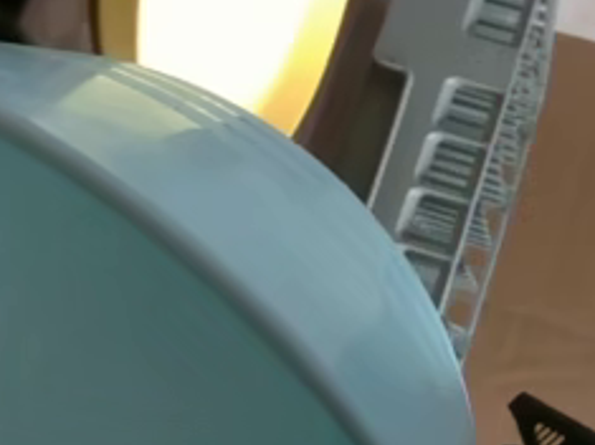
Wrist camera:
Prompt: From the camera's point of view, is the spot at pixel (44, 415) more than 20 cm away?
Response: No

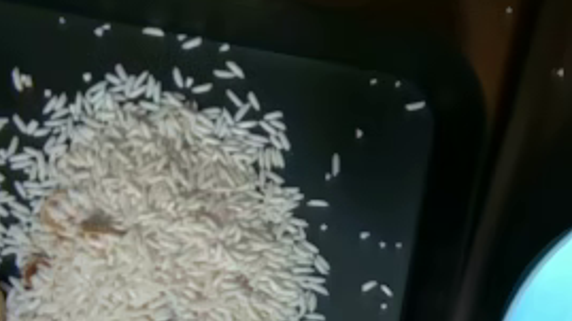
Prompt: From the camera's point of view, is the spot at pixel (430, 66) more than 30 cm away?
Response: No

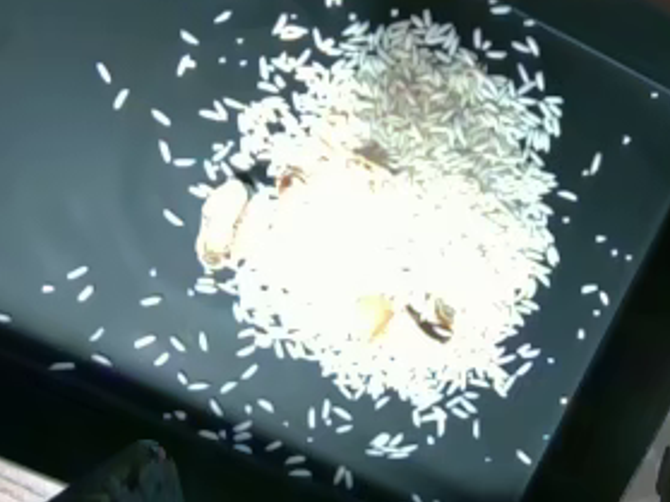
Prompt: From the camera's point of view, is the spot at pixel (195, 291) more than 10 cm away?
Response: Yes

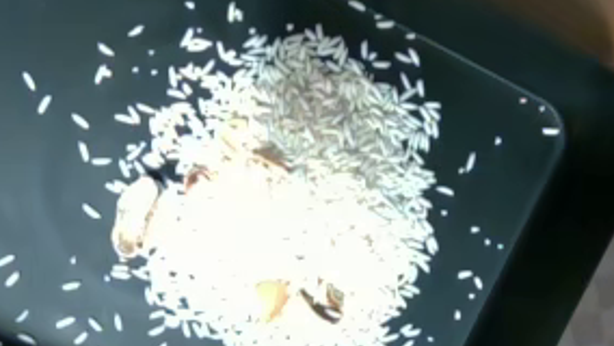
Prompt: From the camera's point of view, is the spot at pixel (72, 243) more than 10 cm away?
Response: Yes

